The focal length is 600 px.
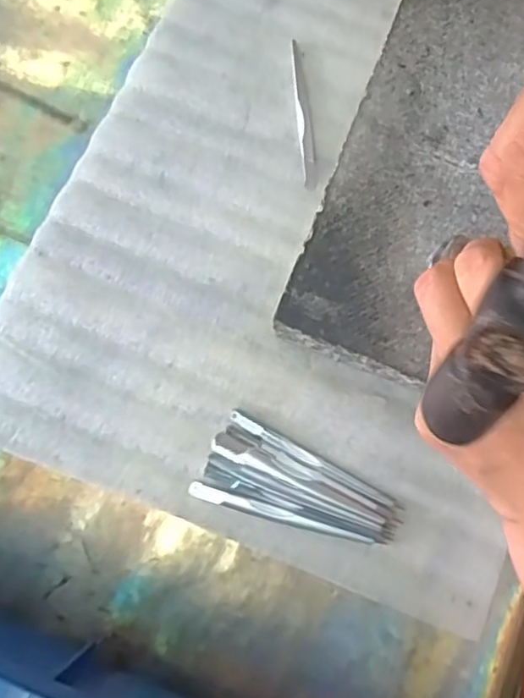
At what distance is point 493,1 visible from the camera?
28.9cm

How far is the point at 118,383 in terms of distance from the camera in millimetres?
382

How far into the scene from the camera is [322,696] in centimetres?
35.9

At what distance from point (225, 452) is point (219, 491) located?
0.80 inches

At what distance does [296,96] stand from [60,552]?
0.291m

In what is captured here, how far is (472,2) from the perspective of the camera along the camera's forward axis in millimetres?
291

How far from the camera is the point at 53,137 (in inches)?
15.72

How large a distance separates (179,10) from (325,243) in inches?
8.16

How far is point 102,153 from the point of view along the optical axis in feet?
1.270

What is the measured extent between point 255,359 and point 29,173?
7.28 inches

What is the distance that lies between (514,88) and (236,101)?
176mm

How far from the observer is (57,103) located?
0.400 m

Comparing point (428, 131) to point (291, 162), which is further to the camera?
point (291, 162)

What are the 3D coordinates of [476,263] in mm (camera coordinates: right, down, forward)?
(81, -33, 214)

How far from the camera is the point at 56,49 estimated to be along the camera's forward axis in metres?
0.403

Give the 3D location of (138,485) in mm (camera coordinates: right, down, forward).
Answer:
(-61, 67, 380)

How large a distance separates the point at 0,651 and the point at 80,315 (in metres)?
0.160

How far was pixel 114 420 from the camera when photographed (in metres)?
0.381

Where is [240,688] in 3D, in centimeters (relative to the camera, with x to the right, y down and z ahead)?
(-0.3, 16.7, 36.7)

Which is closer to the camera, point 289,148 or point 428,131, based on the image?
point 428,131
